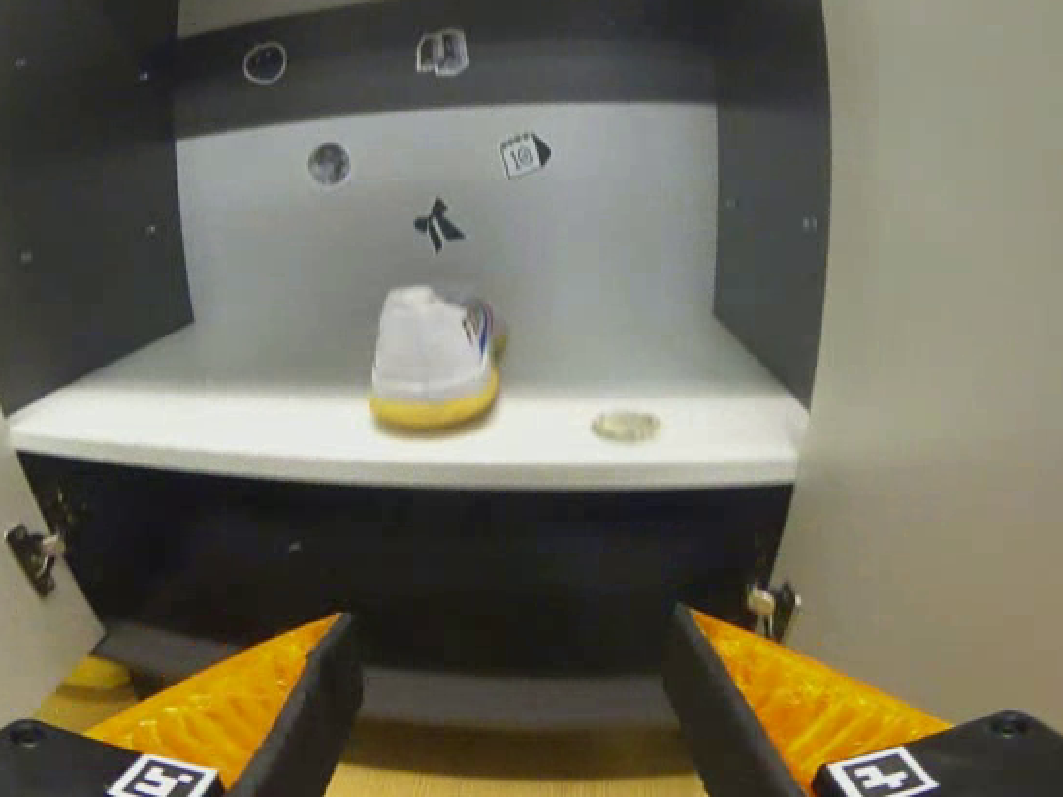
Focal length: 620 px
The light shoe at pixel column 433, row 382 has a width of 5 cm.
